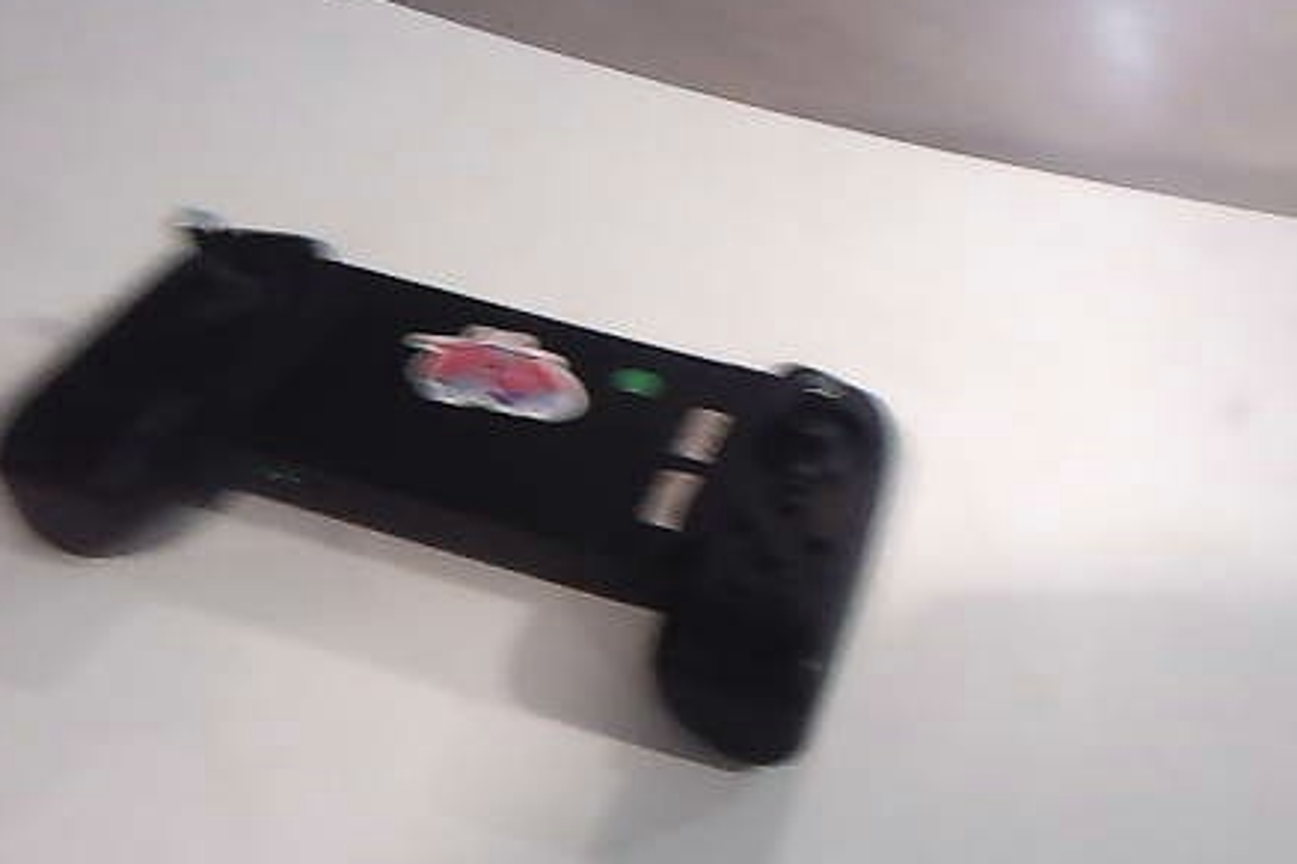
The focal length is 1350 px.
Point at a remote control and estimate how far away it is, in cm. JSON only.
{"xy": [704, 491], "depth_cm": 33.7}
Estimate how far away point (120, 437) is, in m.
0.337
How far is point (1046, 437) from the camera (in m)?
0.415
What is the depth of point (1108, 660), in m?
0.356
